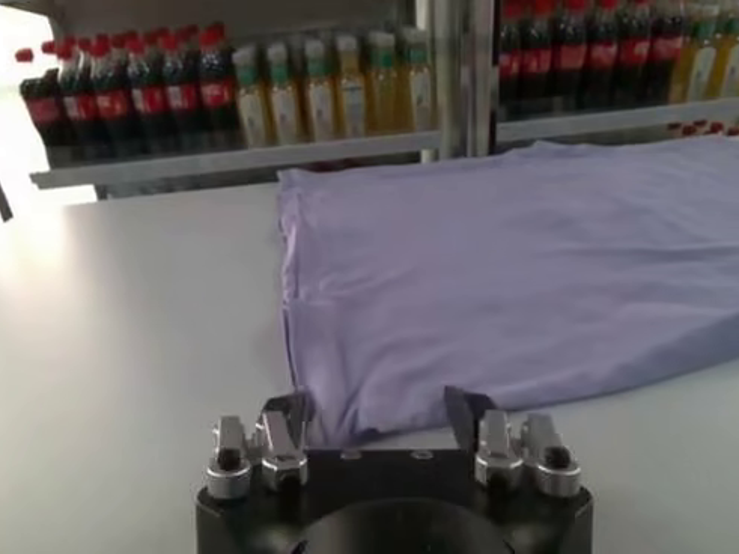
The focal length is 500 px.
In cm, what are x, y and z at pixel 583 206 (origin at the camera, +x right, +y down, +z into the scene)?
(18.8, -6.2, 44.8)

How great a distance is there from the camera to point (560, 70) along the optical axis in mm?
1090

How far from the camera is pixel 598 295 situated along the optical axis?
1.036 ft

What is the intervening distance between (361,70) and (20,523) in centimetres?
103.6

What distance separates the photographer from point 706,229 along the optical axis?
0.393 m

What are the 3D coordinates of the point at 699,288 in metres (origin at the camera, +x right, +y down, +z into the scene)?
(0.203, 0.007, 0.314)

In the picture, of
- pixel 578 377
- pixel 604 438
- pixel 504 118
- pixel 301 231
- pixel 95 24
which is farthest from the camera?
pixel 95 24

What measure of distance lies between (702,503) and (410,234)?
0.275m

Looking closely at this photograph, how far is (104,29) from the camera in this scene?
1.243 metres

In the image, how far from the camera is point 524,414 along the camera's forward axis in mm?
229

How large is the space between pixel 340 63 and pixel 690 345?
0.944 m

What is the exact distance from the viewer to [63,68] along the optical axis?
0.981 meters

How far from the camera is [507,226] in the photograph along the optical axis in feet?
1.372

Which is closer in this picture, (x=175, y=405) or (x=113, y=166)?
(x=175, y=405)

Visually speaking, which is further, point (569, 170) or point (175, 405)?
point (569, 170)

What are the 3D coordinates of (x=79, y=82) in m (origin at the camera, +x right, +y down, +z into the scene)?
(-0.586, -0.393, 0.973)

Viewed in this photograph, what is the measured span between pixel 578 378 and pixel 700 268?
16.4cm

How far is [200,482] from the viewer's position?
0.671ft

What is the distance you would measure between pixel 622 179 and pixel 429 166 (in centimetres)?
19.5

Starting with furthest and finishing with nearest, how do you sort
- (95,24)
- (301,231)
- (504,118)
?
(95,24), (504,118), (301,231)

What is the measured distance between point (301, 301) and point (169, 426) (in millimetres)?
110

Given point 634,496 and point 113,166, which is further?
point 113,166

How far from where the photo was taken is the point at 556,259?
36.3 centimetres
